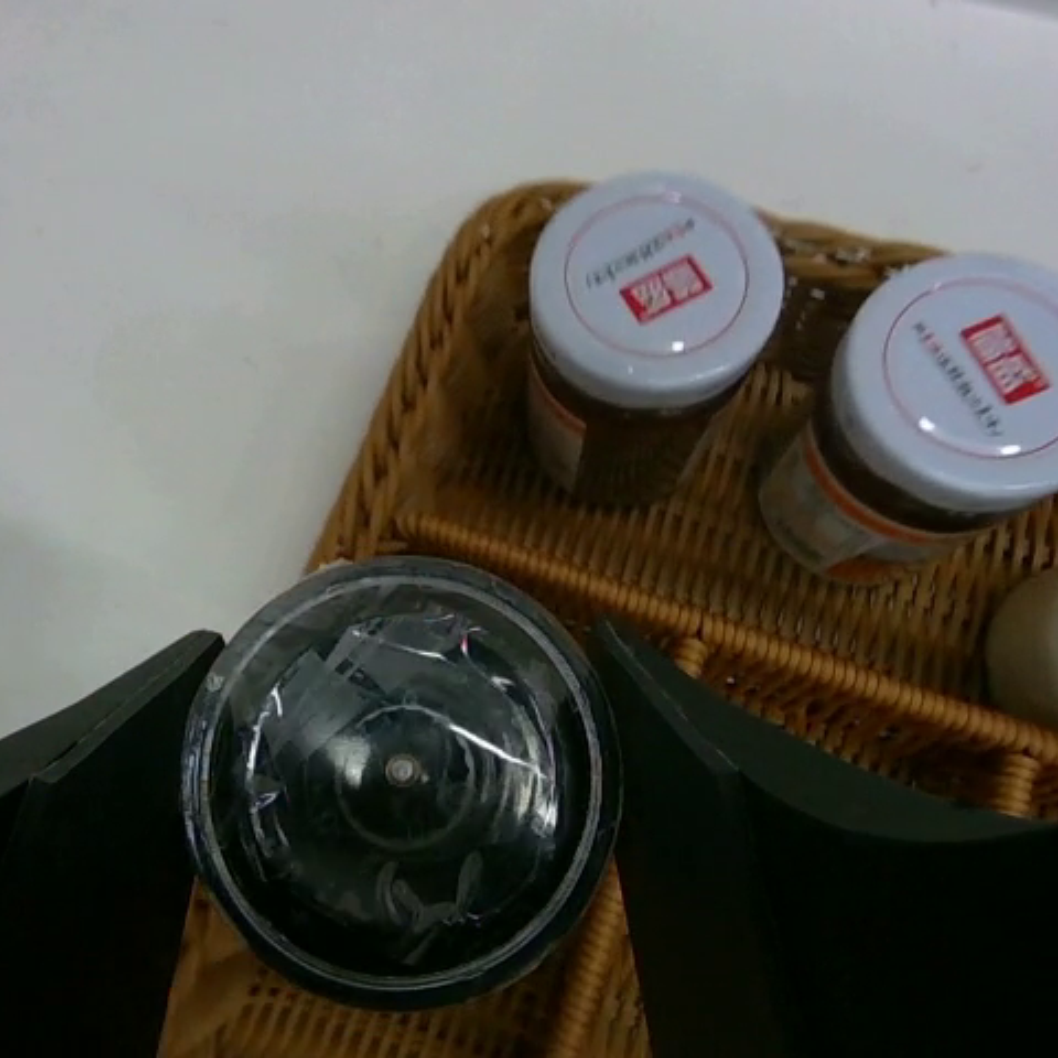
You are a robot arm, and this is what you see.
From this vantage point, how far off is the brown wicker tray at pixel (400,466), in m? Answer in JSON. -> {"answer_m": 0.252}
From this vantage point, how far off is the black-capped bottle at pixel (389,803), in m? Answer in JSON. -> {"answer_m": 0.113}
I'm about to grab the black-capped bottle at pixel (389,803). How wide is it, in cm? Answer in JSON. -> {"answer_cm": 5.9}
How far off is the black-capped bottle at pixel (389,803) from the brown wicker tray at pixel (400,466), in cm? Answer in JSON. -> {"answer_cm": 14.9}
